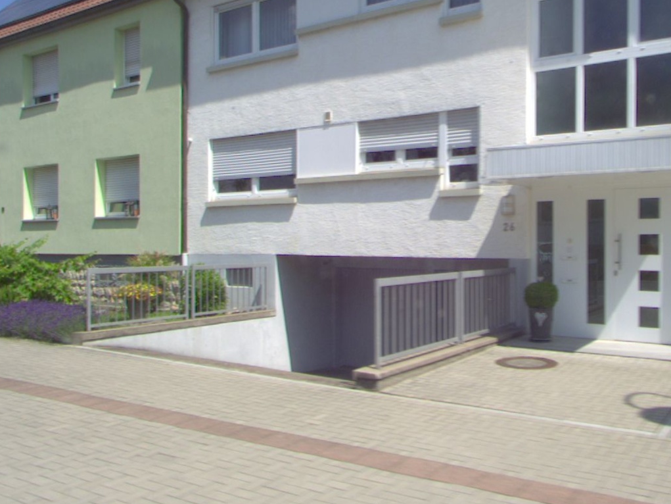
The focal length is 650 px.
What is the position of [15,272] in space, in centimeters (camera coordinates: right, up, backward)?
(-613, -38, -1315)

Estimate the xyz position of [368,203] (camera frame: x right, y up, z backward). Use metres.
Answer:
(0.61, 0.82, -11.47)

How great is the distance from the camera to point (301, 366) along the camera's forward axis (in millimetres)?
13429

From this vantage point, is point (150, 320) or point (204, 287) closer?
point (150, 320)

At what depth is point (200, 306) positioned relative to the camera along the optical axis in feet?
39.8

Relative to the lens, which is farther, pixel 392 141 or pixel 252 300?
pixel 252 300

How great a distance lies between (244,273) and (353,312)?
2.53 metres

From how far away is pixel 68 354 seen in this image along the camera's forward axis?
900 cm

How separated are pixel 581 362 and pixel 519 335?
1763 mm

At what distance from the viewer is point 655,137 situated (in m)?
7.07

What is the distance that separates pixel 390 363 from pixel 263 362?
105 inches

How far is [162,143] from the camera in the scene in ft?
48.6

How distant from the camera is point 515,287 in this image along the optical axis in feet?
31.4

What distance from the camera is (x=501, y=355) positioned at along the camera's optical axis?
8.13 meters

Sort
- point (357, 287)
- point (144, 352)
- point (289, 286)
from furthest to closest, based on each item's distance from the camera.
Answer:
point (357, 287)
point (289, 286)
point (144, 352)

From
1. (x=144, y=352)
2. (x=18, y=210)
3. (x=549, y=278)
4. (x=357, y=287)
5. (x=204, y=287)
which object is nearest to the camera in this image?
(x=144, y=352)

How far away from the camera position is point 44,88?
1832 centimetres

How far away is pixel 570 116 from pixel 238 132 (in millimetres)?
6907

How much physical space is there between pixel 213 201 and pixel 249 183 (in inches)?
65.5

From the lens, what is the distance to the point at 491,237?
9.99m

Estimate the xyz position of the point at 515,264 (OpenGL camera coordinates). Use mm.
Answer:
(2789, -184, -9736)

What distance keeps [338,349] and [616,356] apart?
24.3 feet

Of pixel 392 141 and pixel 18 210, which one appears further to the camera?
pixel 18 210
